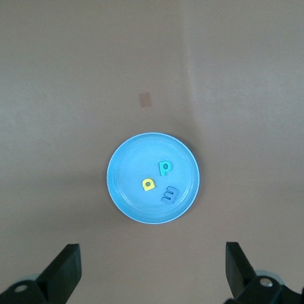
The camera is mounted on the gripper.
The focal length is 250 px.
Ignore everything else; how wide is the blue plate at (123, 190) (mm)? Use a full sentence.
The real-world width of the blue plate at (123, 190) is close to 199 mm.
